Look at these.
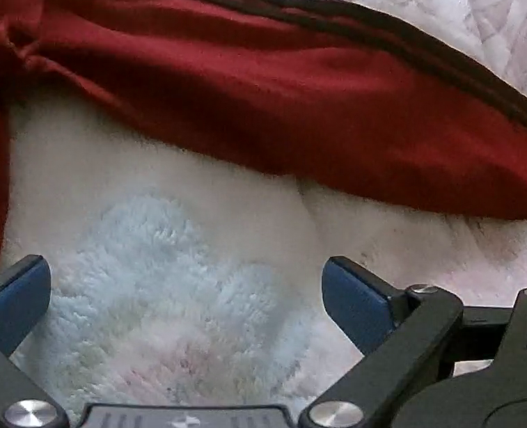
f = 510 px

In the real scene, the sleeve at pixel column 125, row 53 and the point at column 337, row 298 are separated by 13.1 centimetres, point to point.
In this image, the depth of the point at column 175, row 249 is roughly 17.6 centimetres.
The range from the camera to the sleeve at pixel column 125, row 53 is 19.6 centimetres.
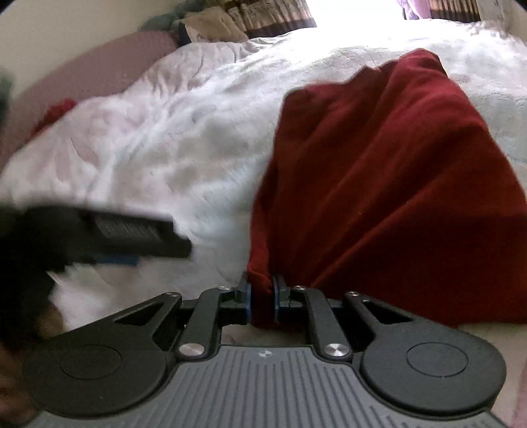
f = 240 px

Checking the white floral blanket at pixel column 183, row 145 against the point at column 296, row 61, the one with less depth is the white floral blanket at pixel column 183, row 145.
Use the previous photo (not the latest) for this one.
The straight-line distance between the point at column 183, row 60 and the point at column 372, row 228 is 10.8 centimetres.
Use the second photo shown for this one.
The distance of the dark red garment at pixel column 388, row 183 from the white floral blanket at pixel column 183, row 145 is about 37.2 centimetres.
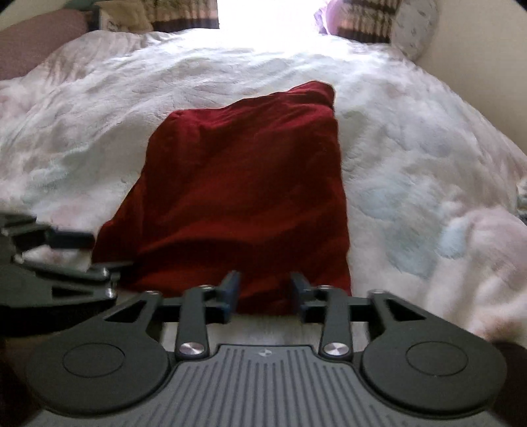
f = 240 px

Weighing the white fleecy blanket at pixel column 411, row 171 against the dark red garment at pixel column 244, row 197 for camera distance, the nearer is the dark red garment.
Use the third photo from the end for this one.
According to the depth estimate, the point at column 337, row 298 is 13.1 centimetres from the camera.
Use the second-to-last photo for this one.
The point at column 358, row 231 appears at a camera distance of 12.3 centimetres.
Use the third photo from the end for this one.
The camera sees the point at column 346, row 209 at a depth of 22.4 centimetres.
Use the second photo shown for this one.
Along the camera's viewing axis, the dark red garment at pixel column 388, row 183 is 11.9 centimetres out.
